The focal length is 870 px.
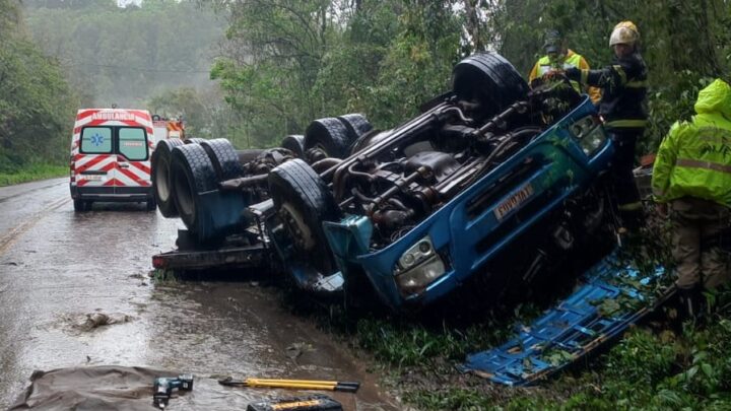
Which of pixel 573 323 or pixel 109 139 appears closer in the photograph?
pixel 573 323

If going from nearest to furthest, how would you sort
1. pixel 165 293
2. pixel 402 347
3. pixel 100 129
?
1. pixel 402 347
2. pixel 165 293
3. pixel 100 129

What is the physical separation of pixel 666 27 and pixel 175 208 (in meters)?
6.29

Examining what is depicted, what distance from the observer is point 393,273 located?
243 inches

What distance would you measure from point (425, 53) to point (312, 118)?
14312 mm

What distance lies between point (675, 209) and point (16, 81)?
38.5m

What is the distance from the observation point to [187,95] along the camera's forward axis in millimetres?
60812

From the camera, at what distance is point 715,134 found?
5258 mm

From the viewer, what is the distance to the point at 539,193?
6.69m

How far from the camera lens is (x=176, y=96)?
60688mm

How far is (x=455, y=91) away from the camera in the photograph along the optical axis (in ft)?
26.8

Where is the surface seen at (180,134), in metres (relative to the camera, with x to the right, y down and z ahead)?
(-5.43, -2.08, 25.44)

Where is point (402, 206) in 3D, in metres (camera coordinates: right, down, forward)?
(0.28, 0.01, 6.64)

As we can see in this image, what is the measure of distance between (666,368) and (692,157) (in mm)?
1491

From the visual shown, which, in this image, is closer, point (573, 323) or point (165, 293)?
point (573, 323)

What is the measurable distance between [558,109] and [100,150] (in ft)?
43.5

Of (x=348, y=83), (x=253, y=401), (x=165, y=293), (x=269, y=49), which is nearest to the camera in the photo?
(x=253, y=401)

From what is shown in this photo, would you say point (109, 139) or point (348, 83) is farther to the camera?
point (348, 83)

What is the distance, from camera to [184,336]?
23.4ft

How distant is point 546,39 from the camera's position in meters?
7.69

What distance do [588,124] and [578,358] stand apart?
2.17m

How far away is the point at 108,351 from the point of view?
6.52 meters

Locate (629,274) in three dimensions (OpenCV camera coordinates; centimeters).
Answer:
(204, 53, 670)
